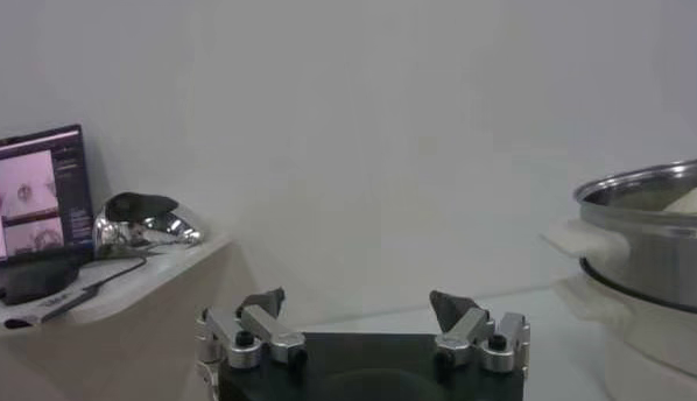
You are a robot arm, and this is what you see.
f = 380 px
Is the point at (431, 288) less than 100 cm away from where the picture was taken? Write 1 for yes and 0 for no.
1
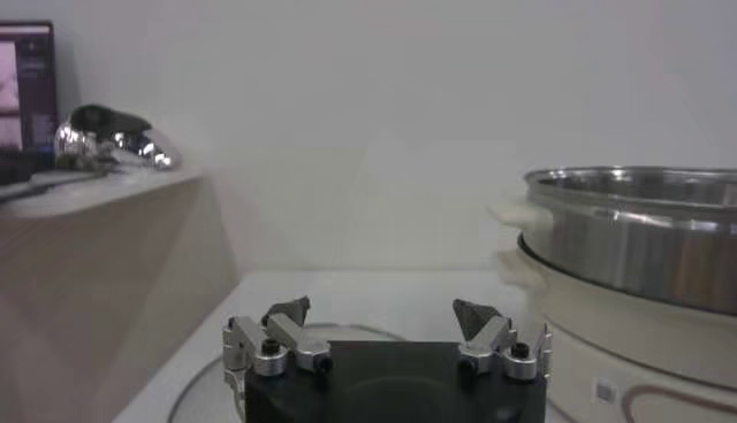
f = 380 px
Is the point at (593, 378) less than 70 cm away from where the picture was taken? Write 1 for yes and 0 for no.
1
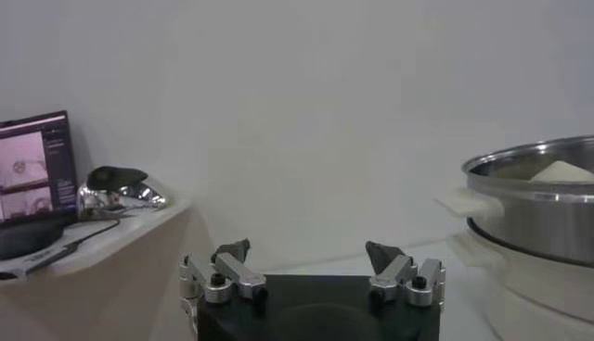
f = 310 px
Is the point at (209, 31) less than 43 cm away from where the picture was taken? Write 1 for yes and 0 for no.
0
